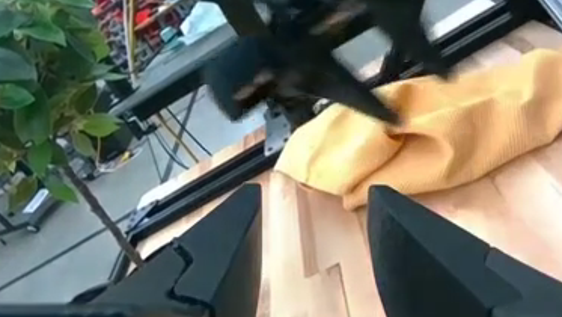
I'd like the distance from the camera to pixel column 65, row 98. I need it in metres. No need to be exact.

0.22 metres

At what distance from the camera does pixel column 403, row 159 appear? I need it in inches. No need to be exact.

25 inches

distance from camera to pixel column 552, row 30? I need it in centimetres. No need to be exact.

72 centimetres

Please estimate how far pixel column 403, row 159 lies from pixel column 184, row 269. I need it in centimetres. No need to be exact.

58 centimetres

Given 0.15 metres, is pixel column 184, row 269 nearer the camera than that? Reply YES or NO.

YES

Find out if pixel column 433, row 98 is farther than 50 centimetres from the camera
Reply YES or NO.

YES

